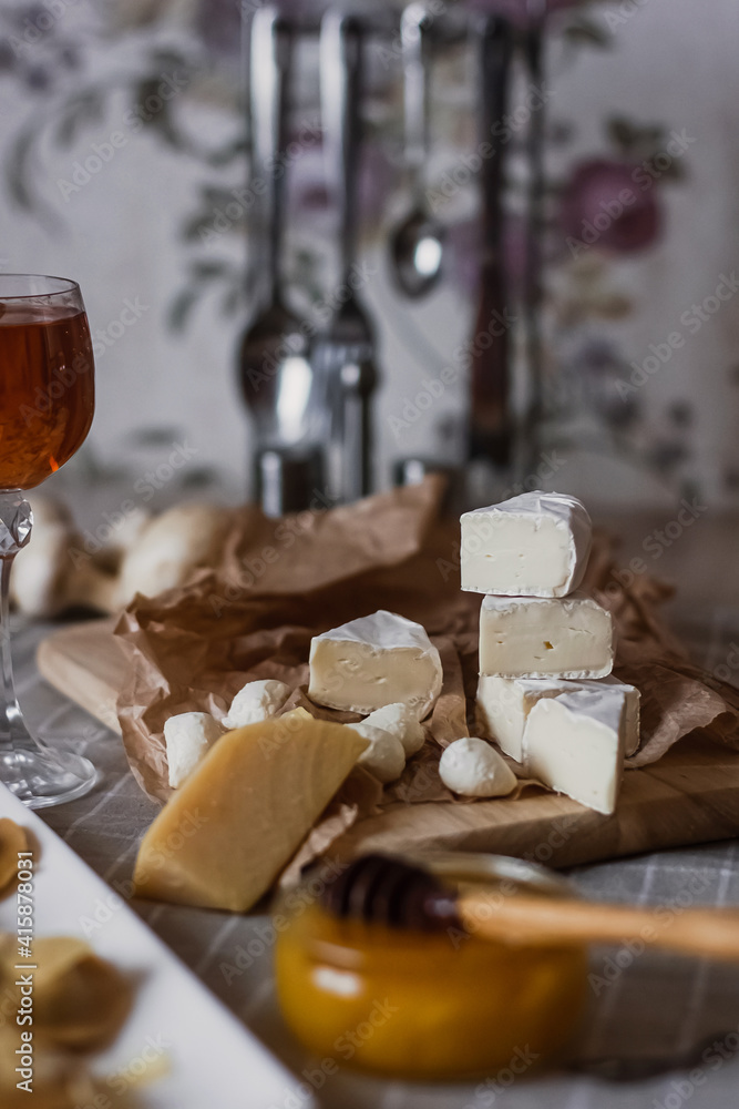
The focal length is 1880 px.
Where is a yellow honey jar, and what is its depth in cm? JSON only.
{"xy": [430, 984], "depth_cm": 56.6}
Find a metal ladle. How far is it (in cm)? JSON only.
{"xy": [275, 322], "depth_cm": 108.8}
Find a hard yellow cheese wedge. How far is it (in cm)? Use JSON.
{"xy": [245, 811], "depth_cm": 66.7}
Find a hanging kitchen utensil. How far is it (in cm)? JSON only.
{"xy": [350, 317], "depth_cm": 108.0}
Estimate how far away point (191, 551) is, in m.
0.949
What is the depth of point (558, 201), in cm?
123.9
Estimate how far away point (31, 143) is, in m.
1.271
